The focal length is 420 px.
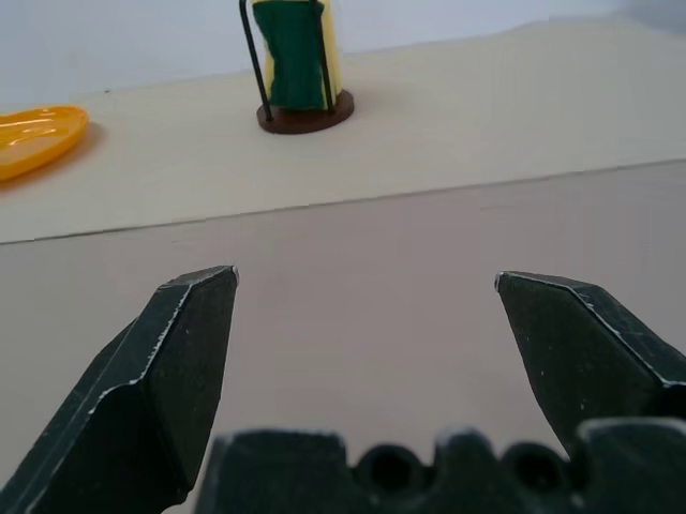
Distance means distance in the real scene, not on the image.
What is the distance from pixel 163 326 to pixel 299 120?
0.41m

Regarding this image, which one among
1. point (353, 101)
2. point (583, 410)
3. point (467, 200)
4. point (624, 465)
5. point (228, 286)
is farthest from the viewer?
point (353, 101)

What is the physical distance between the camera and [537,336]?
87mm

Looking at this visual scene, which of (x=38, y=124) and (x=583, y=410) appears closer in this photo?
(x=583, y=410)

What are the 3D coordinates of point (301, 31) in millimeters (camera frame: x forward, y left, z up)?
(387, 33, 205)

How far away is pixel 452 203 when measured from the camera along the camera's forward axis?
0.30m

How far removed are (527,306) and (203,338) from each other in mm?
67

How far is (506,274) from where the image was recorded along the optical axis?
0.328ft

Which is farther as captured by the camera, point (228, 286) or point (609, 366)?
point (228, 286)

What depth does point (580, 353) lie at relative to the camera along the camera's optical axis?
7.2cm

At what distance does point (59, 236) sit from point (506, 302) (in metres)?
0.35

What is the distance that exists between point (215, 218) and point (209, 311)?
25.7 cm

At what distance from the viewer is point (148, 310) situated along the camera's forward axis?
69mm

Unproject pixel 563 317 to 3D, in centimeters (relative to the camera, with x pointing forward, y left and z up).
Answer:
(7.7, -4.1, -1.1)

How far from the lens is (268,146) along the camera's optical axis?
1.434ft

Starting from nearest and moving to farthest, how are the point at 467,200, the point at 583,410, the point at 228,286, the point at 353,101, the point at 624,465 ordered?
the point at 624,465
the point at 583,410
the point at 228,286
the point at 467,200
the point at 353,101

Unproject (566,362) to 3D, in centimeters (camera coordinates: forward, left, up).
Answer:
(7.6, -4.2, -2.0)

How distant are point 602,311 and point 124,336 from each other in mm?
77

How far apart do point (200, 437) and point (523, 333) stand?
0.226ft

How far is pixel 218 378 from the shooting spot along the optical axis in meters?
0.08

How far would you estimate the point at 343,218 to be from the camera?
30.3cm

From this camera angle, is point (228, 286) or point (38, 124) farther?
point (38, 124)

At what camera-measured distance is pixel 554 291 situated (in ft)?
0.26
